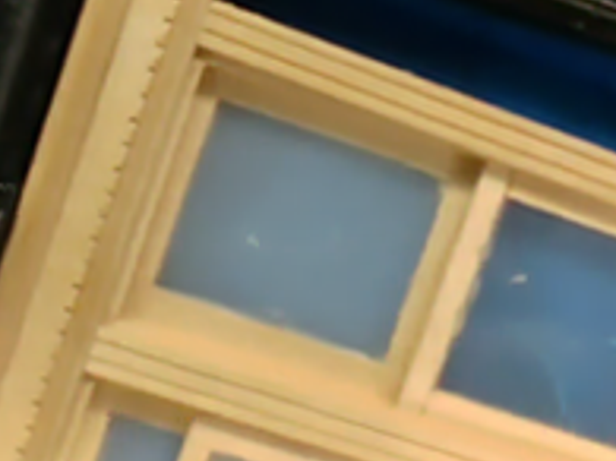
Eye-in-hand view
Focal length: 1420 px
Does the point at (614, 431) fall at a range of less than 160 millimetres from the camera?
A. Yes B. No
B
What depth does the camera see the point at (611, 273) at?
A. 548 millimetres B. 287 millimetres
B
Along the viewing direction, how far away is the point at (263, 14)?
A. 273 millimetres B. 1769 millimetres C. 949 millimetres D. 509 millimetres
A
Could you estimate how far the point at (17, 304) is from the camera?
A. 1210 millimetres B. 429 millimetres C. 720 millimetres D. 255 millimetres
D
